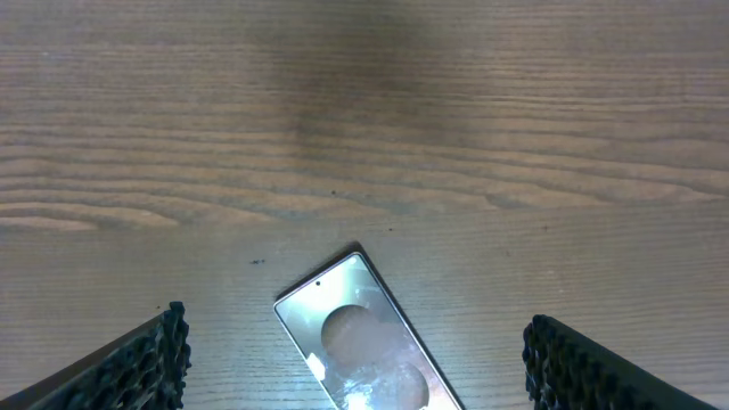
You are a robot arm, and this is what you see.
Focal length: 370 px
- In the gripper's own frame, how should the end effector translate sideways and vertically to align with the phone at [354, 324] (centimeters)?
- 0.9 centimetres left; 12.8 centimetres down
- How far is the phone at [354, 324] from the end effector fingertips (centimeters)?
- 18.8 centimetres
